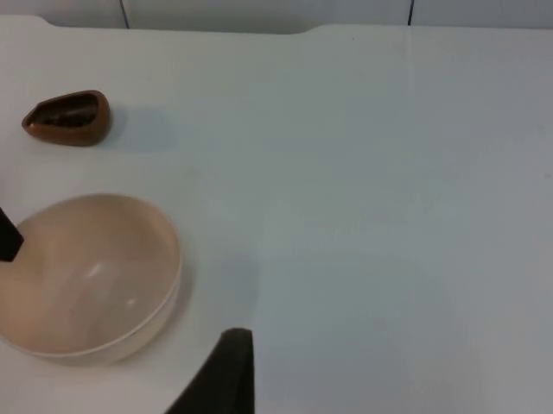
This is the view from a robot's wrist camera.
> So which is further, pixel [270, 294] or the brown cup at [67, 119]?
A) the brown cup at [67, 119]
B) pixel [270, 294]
A
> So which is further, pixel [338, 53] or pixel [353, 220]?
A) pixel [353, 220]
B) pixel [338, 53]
B
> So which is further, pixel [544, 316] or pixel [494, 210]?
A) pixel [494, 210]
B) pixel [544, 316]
A
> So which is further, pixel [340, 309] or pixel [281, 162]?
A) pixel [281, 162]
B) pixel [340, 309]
A
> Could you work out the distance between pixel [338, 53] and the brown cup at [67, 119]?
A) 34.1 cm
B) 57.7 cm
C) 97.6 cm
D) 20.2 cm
A
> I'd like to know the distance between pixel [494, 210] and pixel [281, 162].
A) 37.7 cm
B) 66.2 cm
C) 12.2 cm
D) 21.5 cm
D
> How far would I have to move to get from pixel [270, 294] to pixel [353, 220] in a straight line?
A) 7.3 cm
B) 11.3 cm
B
